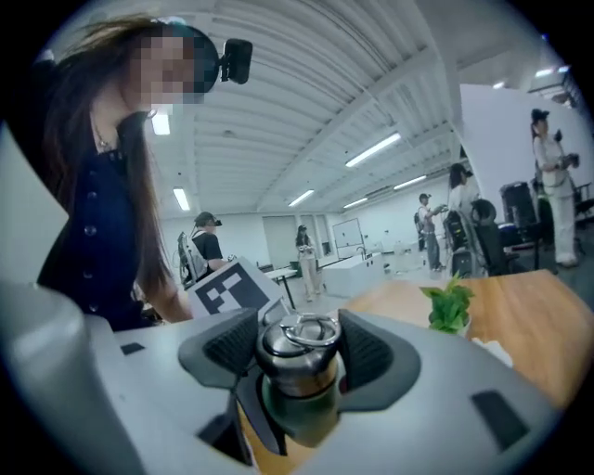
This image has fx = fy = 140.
Depth estimate for the point at (376, 138), please.
2.31 m

Distance of the point at (342, 179) relative to the point at (365, 231)?
2.12 m

Estimate the true distance between the point at (393, 309) and the point at (376, 138).
3.20 m

I'm trying to tell which is farther from the camera, the point at (390, 219) or the point at (322, 151).
The point at (390, 219)

Does the point at (342, 179) appear closer to the camera than the point at (392, 153) in this picture?
No

What distance separates the point at (365, 231) from the camera?
4.90 m

What is the distance between the camera and the point at (393, 309)?
0.50 m

Distance, the point at (392, 153) to the point at (322, 151)?
1.84 m

